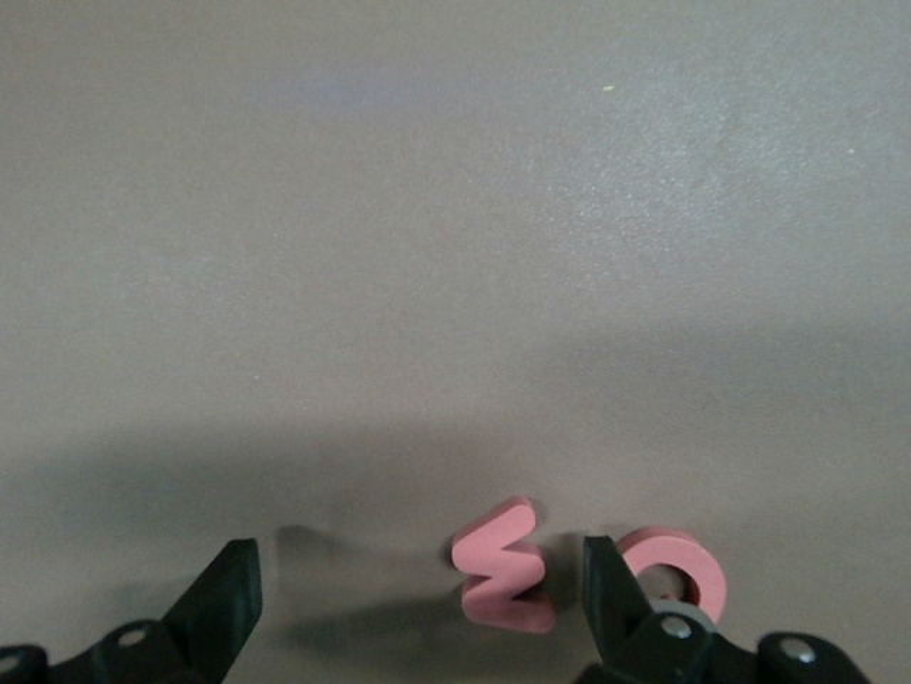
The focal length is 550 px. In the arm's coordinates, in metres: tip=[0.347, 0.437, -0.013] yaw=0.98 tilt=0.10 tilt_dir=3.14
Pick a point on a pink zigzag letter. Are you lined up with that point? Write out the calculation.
Pink zigzag letter: at (501, 566)
Where the gripper would land: (422, 544)
Offset right in the picture ≈ 0.024 m
Offset up in the picture ≈ -0.001 m
Picture right, in the arm's axes = (cos(yaw), sin(yaw)) = (cos(0.98), sin(0.98)) = (0.557, 0.830)
Picture up, in the arm's axes = (-sin(yaw), cos(yaw)) = (-0.830, 0.557)
Move = offset right * picture right + offset up * picture up = 0.024 * (0.557, 0.830) + (-0.001) * (-0.830, 0.557) = (0.014, 0.019) m
Goal = tip + move = (0.347, 0.437) + (0.014, 0.019) = (0.361, 0.456) m
Distance to move = sqrt(0.014^2 + 0.019^2) = 0.024 m
Lined up (within 0.02 m)? 0.024 >= 0.02, so no
